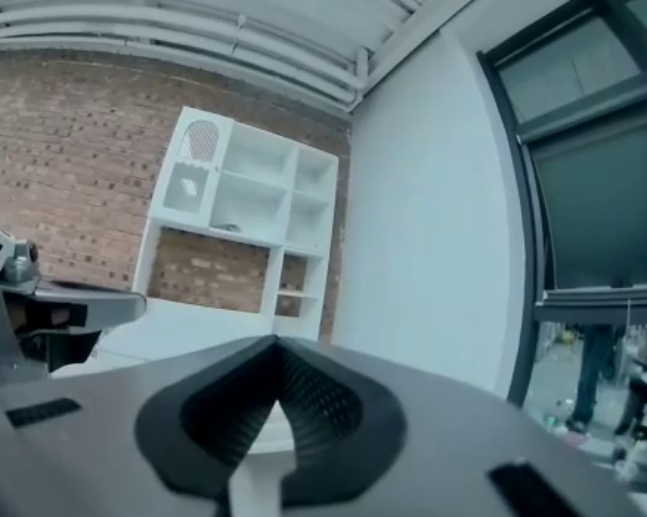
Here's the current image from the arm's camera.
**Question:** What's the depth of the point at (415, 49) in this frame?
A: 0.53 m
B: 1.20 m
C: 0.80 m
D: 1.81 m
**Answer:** B: 1.20 m

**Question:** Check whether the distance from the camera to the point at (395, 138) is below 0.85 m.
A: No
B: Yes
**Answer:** A: No

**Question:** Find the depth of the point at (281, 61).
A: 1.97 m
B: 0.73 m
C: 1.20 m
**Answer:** C: 1.20 m

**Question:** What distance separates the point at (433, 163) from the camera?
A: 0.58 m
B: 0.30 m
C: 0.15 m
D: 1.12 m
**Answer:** D: 1.12 m

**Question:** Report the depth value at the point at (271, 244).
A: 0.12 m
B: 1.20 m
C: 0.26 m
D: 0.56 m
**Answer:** B: 1.20 m

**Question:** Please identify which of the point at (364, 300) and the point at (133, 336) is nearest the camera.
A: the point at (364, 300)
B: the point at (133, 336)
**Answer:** B: the point at (133, 336)

